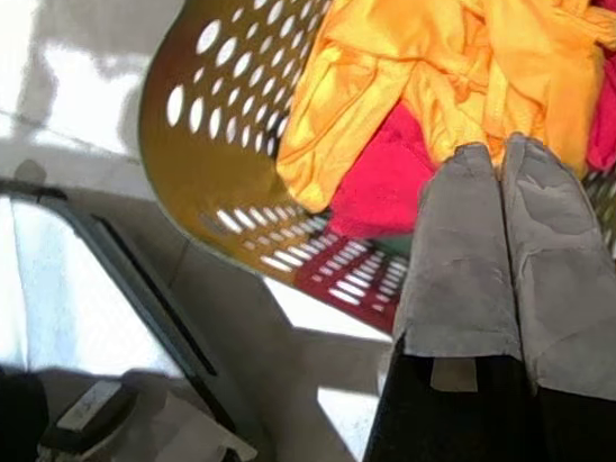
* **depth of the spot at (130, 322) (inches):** 16.6
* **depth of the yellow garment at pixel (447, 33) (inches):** 20.0
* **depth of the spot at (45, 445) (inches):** 14.3
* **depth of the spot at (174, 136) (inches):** 15.9
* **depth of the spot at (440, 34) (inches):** 20.2
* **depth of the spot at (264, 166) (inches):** 22.7
